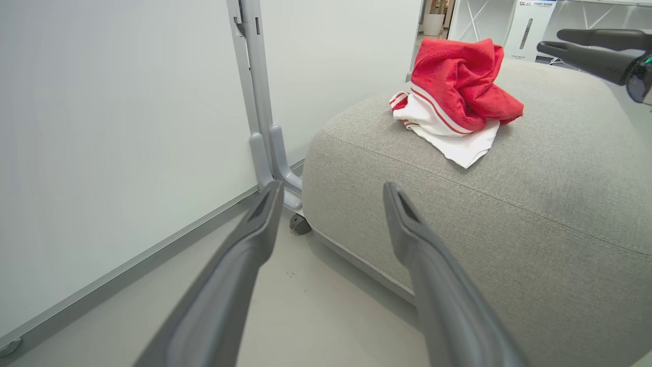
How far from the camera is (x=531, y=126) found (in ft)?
1.238

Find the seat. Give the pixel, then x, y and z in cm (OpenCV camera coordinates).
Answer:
[509, 230], at (21.0, 6.2, 28.4)

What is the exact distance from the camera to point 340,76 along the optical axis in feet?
2.687

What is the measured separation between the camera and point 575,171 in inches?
11.62

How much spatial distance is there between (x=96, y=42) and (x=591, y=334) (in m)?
0.730

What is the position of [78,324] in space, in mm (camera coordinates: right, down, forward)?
(-478, 286, 450)

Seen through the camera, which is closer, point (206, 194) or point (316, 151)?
point (316, 151)

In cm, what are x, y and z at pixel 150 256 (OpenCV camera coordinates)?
(-41.9, 19.1, 58.3)

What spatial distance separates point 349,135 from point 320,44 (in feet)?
1.359

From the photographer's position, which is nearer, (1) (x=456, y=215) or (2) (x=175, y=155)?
(1) (x=456, y=215)

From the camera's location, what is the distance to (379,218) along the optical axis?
0.383m

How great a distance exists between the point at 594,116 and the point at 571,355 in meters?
0.388

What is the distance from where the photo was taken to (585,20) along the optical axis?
2244 mm

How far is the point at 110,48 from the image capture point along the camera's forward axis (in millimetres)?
357

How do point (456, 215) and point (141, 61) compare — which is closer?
point (456, 215)

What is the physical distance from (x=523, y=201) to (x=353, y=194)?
8.62 inches

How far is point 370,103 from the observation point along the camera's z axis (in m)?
0.489

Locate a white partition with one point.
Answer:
[128, 127]

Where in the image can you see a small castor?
[299, 224]

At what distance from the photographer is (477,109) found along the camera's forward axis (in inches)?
13.19
